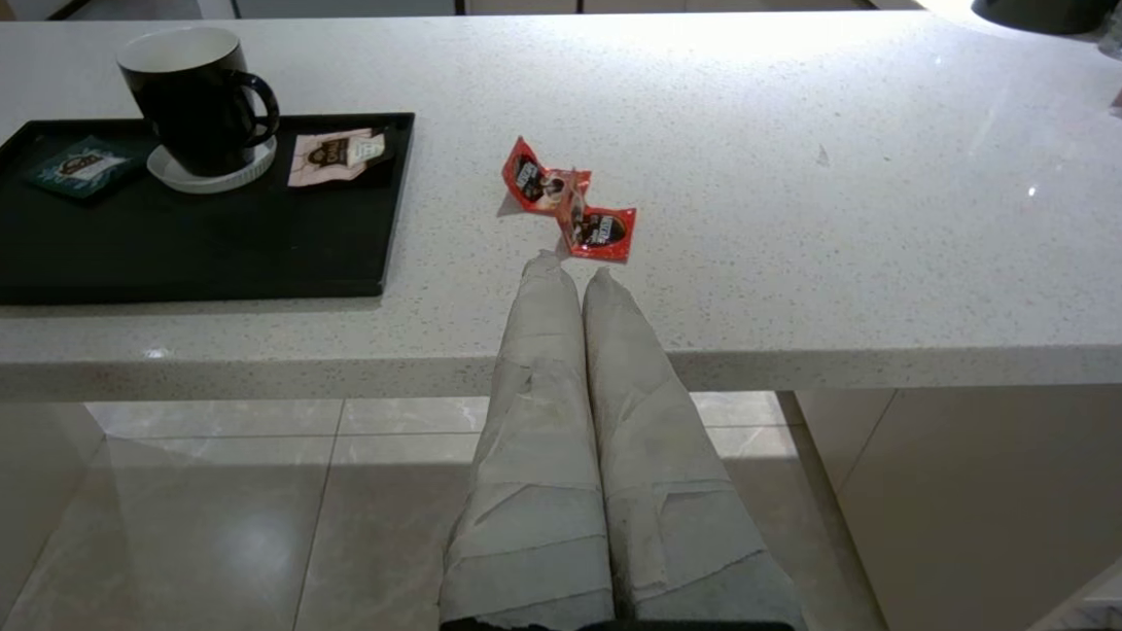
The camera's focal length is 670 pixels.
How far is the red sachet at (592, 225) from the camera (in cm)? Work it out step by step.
Real size ≈ 5.5 cm
Endpoints: (557, 219), (632, 232)
Size in the image = √((632 − 557)² + (232 − 219)²) = 76 px
Depth = focal length × real size ÷ size in the image = 670 × 5.5 ÷ 76 = 48.5 cm
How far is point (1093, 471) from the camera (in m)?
0.654
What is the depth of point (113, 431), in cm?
146.7
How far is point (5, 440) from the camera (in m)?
1.203
